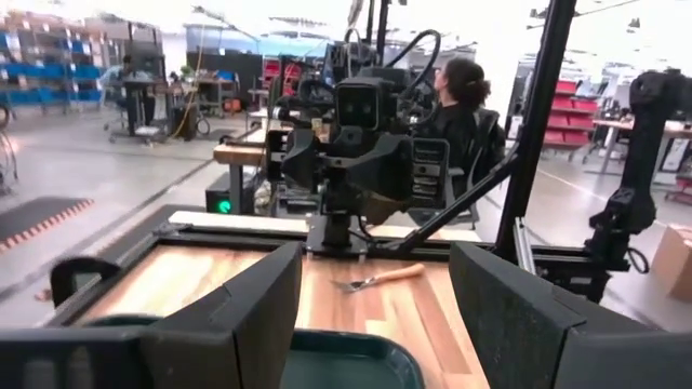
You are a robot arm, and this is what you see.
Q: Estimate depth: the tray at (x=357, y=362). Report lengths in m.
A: 0.45
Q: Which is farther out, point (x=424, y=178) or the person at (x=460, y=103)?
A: person at (x=460, y=103)
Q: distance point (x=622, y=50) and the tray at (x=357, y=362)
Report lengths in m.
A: 6.23
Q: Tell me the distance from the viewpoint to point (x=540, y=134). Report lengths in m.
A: 0.67
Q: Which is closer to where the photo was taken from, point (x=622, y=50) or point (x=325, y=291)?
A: point (x=325, y=291)
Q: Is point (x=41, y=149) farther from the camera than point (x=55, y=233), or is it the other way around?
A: point (x=41, y=149)
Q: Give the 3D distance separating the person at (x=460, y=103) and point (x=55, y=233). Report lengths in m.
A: 2.81
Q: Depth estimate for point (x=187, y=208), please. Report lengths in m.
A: 3.03
